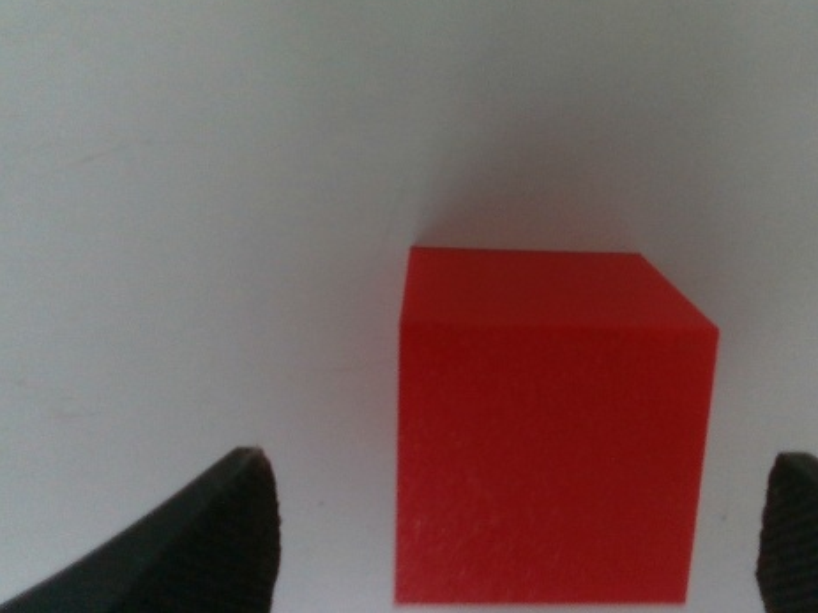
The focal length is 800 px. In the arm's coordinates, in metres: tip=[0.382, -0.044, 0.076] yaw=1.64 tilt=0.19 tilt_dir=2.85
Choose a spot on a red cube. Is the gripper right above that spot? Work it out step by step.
Red cube: pixel (552, 426)
Going straight down, the gripper lands at: (515, 509)
Offset right in the picture ≈ 0.005 m
Offset up in the picture ≈ 0.014 m
Picture right, in the arm's axes = (cos(yaw), sin(yaw)) = (cos(1.64), sin(1.64)) = (-0.069, 0.998)
Picture up, in the arm's axes = (-sin(yaw), cos(yaw)) = (-0.998, -0.069)
Move = offset right × picture right + offset up × picture up = 0.005 × (-0.069, 0.998) + 0.014 × (-0.998, -0.069) = (-0.014, 0.004) m
Target = tip + move = (0.382, -0.044) + (-0.014, 0.004) = (0.368, -0.040) m
Length of the move = √((-0.014)² + 0.004²) = 0.015 m
Lined up (within 0.02 m)? 0.015 < 0.02, so yes
